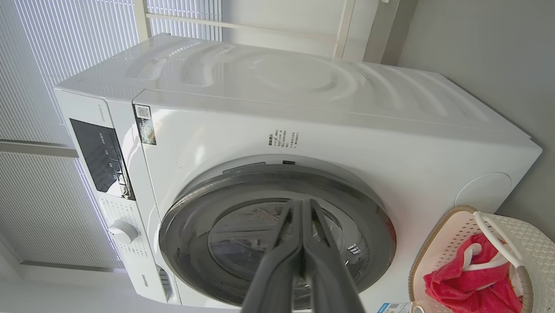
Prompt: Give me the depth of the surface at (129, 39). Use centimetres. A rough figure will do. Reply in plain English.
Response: It's roughly 123cm from the lens.

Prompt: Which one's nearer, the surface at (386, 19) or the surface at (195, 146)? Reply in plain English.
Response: It's the surface at (195, 146).

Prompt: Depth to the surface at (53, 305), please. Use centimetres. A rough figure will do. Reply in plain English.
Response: About 184cm.

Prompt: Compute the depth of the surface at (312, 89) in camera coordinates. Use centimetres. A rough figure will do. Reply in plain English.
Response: Close to 53cm.

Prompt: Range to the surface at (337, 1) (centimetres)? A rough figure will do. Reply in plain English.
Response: It's about 110cm away.

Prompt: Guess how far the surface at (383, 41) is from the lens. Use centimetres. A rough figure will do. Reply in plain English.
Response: It's about 106cm away.

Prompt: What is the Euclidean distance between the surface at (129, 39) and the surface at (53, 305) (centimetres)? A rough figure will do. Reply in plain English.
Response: Close to 189cm.

